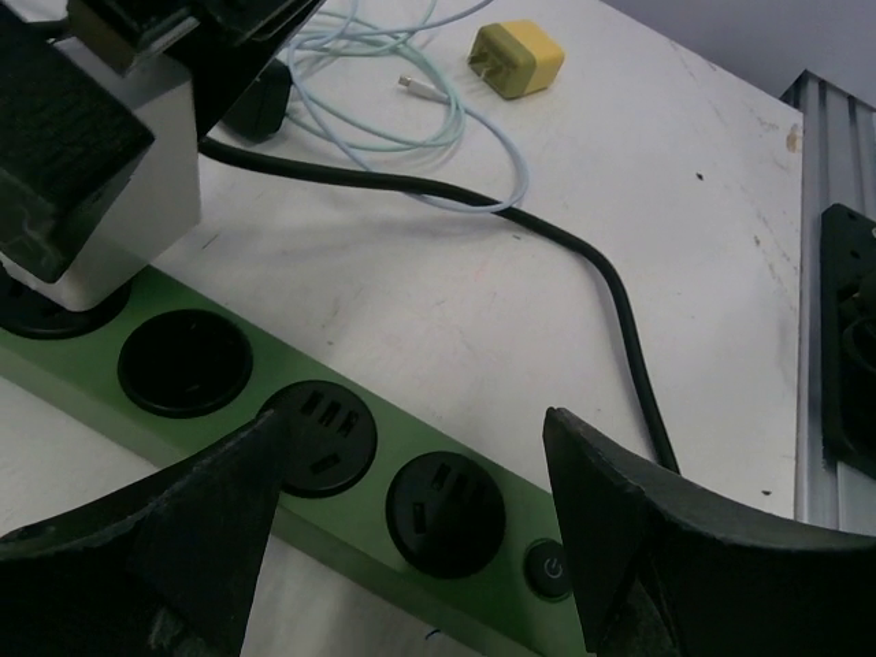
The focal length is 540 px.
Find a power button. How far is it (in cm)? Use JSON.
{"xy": [545, 574], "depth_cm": 15.6}
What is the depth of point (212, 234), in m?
0.219
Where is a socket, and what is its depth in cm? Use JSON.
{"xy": [333, 427], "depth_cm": 15.9}
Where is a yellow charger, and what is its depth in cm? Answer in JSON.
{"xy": [515, 58], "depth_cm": 31.4}
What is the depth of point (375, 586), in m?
0.161
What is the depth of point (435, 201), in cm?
26.2
